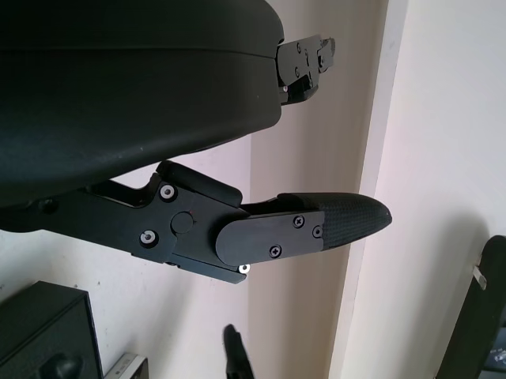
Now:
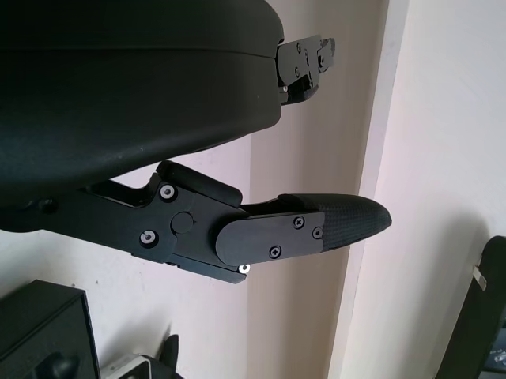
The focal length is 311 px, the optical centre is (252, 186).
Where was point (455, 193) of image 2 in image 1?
[454, 193]
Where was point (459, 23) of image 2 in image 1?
[458, 23]
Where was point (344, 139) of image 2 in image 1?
[344, 139]
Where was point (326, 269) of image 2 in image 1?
[326, 269]
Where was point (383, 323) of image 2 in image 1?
[383, 323]
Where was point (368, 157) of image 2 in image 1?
[367, 157]
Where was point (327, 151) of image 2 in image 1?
[327, 151]
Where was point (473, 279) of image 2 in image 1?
[473, 278]
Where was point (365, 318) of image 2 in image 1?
[365, 318]
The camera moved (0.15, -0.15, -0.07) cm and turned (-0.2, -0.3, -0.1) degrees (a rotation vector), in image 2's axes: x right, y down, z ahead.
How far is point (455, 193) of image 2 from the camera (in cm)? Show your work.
In image 1: (454, 193)
Lens distortion: small
With the camera's turn undone = (454, 193) rotated by (0.2, 0.3, 0.1) degrees = (456, 192)
Parallax in x = 456 - 455 = 1 px, too small to triangulate
Depth by eye: about 36.8 cm
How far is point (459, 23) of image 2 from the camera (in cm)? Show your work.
In image 1: (458, 23)
Lens distortion: small
With the camera's turn undone = (458, 23) rotated by (0.2, 0.3, 0.1) degrees = (461, 21)
Parallax in x = 461 - 459 = 2 px, too small to triangulate
Depth by eye: about 31.6 cm
